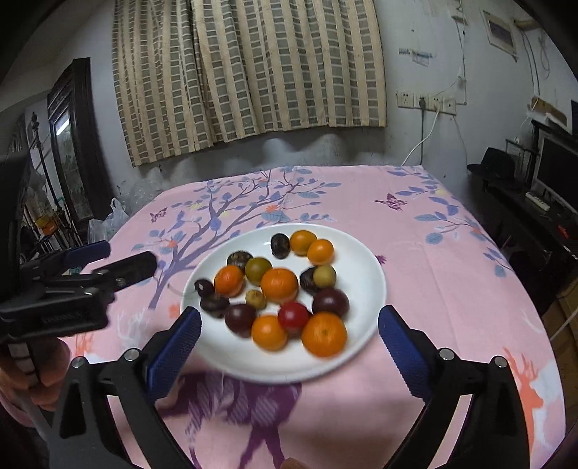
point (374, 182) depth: 52 cm.
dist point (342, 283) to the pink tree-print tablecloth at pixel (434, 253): 16 cm.
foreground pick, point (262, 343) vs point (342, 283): Point (262, 343).
